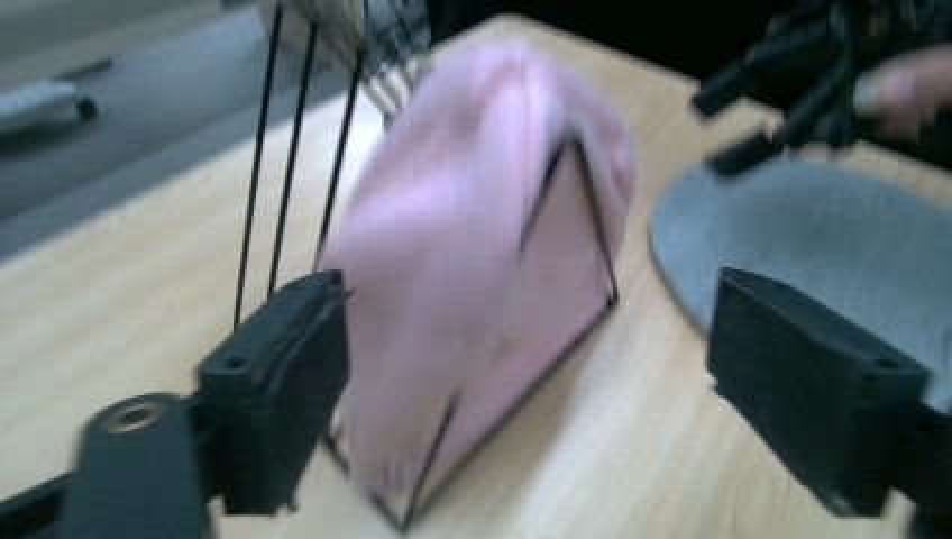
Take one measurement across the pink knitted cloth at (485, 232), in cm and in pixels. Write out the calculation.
True size ≈ 17.0 cm
Edges: (346, 442), (585, 83)
Apparent size = √((585 − 346)² + (442 − 83)²) = 431 px
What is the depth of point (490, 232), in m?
0.134
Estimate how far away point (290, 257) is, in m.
0.352
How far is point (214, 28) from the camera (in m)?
1.872
